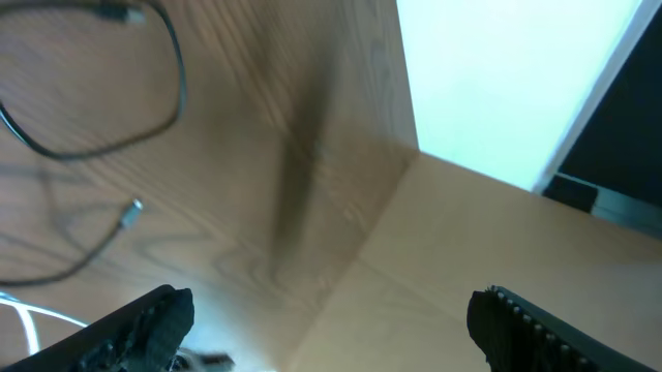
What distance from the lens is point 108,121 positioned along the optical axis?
310 mm

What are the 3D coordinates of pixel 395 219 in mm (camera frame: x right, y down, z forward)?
(193, 103, 1043)

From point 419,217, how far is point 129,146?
0.84 m

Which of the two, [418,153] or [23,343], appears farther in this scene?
[418,153]

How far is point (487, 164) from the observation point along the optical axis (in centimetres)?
96.5

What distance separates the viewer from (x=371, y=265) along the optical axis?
1.01m

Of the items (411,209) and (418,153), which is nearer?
(411,209)

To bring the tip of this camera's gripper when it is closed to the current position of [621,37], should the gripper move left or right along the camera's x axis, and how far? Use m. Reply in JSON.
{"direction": "right", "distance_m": 0.418}

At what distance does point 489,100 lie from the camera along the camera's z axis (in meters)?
0.73

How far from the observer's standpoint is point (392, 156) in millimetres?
950

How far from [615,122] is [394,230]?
1.929 feet

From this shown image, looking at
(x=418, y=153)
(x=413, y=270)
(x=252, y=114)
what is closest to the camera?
(x=252, y=114)

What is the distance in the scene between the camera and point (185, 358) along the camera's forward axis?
555 mm

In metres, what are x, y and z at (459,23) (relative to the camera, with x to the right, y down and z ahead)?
(0.226, -0.291, 0.595)

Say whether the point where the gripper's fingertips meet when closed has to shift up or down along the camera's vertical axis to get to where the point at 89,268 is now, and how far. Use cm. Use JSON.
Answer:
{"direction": "down", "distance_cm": 5.4}

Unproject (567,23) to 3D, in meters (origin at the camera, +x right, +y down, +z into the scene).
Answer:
(0.351, -0.245, 0.499)

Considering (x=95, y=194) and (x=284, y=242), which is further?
(x=284, y=242)

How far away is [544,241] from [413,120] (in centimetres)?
47.8

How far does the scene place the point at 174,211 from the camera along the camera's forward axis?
16.32 inches

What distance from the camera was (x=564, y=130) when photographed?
69.7 cm

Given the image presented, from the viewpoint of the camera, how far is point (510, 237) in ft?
3.02

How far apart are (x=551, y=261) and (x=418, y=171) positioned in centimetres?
44.1

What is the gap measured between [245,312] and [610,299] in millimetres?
845

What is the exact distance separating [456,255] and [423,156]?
1.101ft

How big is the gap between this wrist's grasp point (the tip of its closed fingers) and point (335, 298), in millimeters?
960

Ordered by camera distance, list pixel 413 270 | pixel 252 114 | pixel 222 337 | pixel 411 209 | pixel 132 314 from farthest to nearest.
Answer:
pixel 411 209 > pixel 413 270 > pixel 222 337 > pixel 252 114 > pixel 132 314

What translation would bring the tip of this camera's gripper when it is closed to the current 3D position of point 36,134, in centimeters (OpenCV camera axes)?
(-24.0, -7.6, 17.5)
